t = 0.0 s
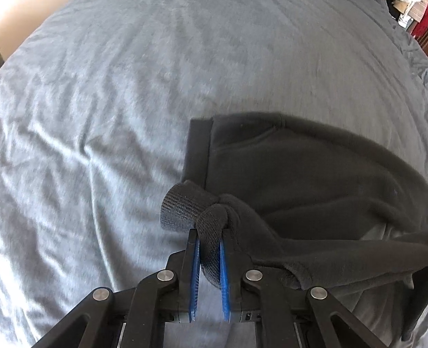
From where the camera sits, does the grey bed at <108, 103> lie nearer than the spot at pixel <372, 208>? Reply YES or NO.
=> NO
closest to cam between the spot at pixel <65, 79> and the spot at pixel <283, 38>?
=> the spot at pixel <65, 79>
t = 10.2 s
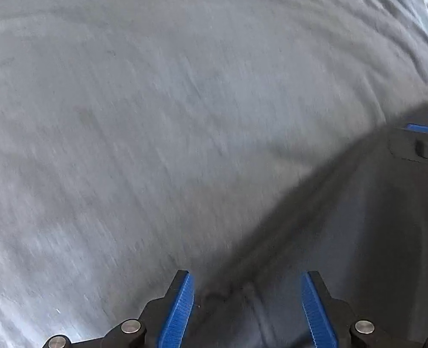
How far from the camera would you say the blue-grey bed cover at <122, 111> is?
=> approx. 21.2 cm
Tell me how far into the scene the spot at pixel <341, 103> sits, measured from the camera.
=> approx. 23.8 cm
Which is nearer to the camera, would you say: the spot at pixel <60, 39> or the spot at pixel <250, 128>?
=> the spot at pixel <250, 128>
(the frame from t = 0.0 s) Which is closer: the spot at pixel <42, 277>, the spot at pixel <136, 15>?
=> the spot at pixel <42, 277>
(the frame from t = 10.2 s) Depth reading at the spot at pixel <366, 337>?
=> approx. 5.7 cm
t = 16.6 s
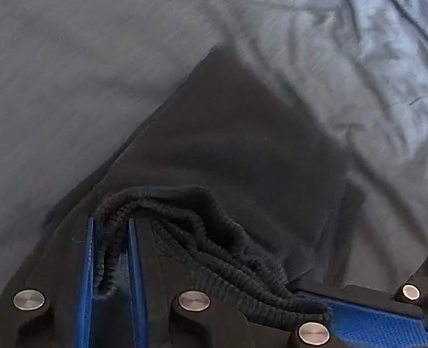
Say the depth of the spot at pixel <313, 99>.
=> approx. 37.6 cm
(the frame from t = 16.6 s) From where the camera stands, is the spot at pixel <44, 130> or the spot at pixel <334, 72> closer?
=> the spot at pixel <44, 130>
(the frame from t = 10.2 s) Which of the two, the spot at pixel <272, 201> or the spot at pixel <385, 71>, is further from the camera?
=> the spot at pixel <385, 71>
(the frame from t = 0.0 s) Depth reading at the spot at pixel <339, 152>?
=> approx. 26.1 cm
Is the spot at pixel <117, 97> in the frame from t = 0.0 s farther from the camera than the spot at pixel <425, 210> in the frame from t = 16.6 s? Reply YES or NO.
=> NO
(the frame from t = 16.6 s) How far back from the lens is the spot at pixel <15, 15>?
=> approx. 25.3 cm
